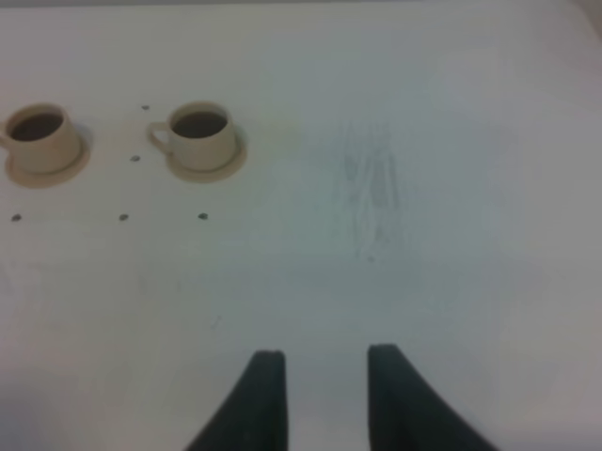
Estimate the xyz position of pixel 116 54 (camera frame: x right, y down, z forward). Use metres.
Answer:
(-0.205, -0.197, 0.641)

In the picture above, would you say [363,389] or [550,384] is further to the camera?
[363,389]

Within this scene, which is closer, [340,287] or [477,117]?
[340,287]

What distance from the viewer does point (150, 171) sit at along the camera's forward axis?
51.3 cm

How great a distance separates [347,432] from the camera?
35.1 centimetres

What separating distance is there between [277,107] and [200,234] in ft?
0.571

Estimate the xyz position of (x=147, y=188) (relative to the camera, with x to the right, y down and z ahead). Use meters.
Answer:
(-0.133, -0.036, 0.499)

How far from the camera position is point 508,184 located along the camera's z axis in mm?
483

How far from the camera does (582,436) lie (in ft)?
0.320

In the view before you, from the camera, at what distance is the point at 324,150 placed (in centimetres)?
52.3

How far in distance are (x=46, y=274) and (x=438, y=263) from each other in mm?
302

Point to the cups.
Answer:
(40, 140)

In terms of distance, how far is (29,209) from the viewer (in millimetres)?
489

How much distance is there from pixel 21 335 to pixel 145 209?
0.138 m

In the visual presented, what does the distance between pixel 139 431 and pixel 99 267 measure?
14.3 cm

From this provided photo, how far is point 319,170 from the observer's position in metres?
0.506

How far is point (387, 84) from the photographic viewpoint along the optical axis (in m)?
0.584

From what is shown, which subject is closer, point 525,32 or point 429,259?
point 429,259
